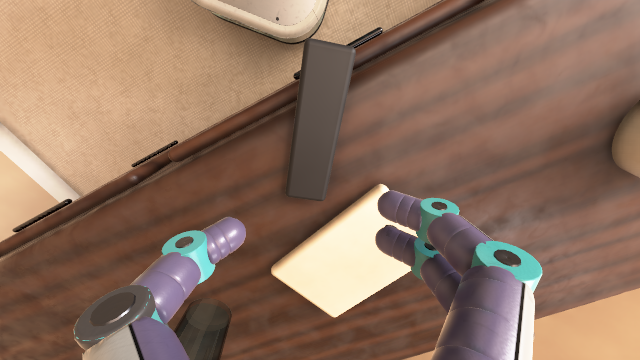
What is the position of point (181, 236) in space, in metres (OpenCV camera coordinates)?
(-0.055, 0.023, 0.094)

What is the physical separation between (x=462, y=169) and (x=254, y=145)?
25.0 centimetres

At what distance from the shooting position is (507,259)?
0.063 m

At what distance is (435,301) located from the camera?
38.8cm

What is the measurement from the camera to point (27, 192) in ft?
3.192

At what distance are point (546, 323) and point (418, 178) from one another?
1172 millimetres

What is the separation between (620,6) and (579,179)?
186 millimetres

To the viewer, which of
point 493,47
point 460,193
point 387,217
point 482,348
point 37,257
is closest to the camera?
point 482,348

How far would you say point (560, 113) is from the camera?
0.263 meters

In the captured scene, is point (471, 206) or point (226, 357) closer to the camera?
point (471, 206)

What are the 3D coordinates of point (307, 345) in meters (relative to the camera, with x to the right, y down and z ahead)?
(-0.023, 0.299, 0.427)

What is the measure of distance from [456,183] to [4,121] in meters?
1.663

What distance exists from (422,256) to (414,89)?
0.205 meters

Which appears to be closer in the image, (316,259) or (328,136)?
(328,136)

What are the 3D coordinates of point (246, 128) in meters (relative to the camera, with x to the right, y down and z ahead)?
(-0.095, -0.066, 0.304)

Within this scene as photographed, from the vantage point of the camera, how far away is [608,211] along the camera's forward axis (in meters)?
0.322

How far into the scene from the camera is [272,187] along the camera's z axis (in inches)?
11.42

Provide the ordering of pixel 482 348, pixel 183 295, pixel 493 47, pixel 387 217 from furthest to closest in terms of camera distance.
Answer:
1. pixel 493 47
2. pixel 387 217
3. pixel 183 295
4. pixel 482 348

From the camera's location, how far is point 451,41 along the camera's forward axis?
230 mm

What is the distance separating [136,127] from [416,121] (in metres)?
1.183

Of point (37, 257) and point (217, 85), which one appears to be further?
point (217, 85)

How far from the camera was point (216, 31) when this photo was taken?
878mm

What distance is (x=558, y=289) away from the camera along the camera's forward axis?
38.5 cm
